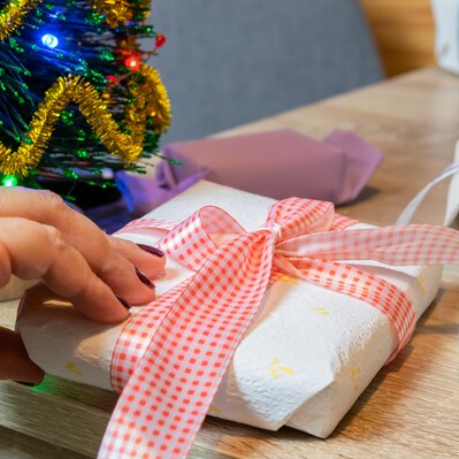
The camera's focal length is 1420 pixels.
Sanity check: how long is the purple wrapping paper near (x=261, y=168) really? Around 17.3 centimeters
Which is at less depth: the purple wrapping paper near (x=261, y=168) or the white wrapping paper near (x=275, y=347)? The white wrapping paper
